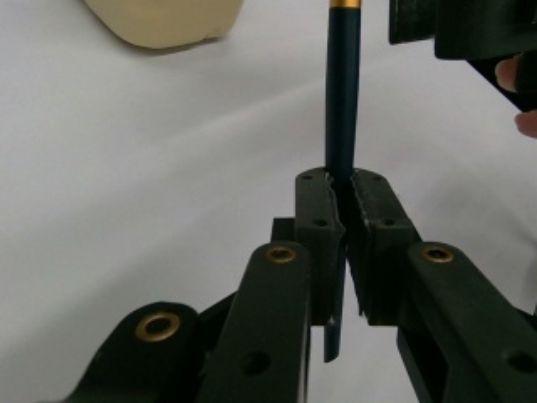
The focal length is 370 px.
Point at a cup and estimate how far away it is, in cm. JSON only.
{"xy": [165, 20], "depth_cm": 19.3}
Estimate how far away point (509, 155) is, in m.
0.359
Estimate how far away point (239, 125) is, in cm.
21.0
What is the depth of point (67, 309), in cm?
12.6
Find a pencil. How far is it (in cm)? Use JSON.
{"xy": [341, 101], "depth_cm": 8.4}
